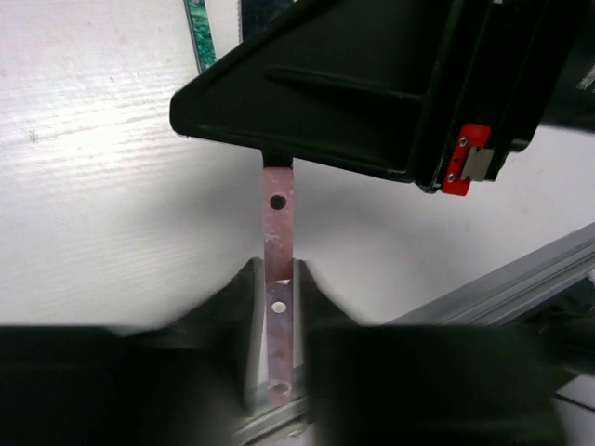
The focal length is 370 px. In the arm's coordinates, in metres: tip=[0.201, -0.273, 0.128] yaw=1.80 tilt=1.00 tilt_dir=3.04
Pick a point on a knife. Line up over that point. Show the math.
Knife: at (278, 223)
Going straight down, the gripper lands at: (209, 255)
Error right in the image ~ -0.007 m, ignoring height (the point only appears right of the landing spot because of the viewpoint)
Error up in the image ~ 0.017 m
Image right, in the arm's axes = (cos(yaw), sin(yaw)) = (cos(1.80), sin(1.80)) = (-0.227, 0.974)
Image up, in the arm's axes = (-sin(yaw), cos(yaw)) = (-0.974, -0.227)
Move = error right * image right + error up * image up = -0.007 * (-0.227, 0.974) + 0.017 * (-0.974, -0.227) = (-0.015, -0.011) m
New position = tip + move = (0.201, -0.273) + (-0.015, -0.011) = (0.186, -0.284) m
Distance to move = sqrt((-0.015)**2 + (-0.011)**2) = 0.019 m
Lined up to begin with (within 0.02 m)? 0.019 < 0.02, so yes
